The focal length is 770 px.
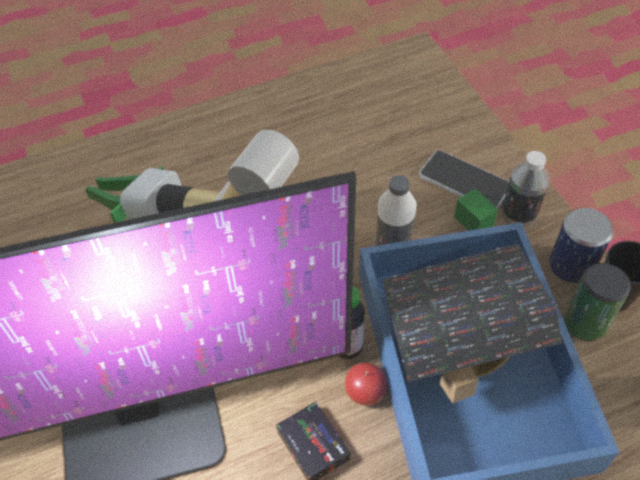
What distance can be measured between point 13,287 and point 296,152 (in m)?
0.353

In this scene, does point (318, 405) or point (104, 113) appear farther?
point (104, 113)

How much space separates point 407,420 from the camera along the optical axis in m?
1.027

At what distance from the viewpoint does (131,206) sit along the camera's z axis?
3.638ft

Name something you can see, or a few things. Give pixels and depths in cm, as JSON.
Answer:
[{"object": "block", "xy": [475, 211], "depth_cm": 126.7}, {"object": "can", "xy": [596, 301], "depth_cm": 108.8}]

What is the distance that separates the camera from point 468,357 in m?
1.004

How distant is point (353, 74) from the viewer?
1.533m

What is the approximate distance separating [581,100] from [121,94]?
1476 mm

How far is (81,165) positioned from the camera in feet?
4.604

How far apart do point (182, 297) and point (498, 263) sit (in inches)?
18.42

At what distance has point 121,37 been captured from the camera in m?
2.673

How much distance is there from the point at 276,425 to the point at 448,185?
530 mm

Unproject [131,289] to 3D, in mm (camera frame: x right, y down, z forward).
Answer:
(-202, 53, 828)

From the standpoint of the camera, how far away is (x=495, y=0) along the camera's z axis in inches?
108.60

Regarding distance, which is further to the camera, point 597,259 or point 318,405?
point 597,259

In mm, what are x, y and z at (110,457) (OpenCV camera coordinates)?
(-290, 301, 1071)

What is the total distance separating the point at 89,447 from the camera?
42.53 inches

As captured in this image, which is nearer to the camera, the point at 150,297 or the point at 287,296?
the point at 150,297
